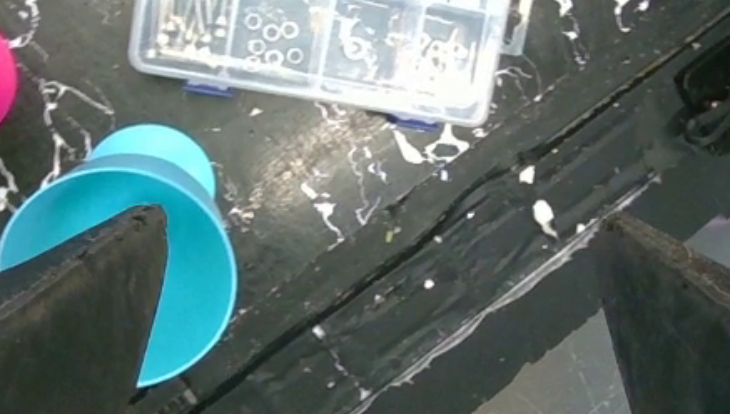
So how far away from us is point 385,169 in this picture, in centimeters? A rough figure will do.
Approx. 46 cm.
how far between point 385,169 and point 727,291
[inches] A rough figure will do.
Approx. 14 in.
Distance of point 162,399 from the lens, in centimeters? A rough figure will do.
Approx. 46 cm.
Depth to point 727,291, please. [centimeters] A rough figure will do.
Approx. 10 cm.
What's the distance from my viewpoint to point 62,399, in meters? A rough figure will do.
Approx. 0.11 m.
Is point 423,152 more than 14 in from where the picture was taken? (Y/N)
Y.
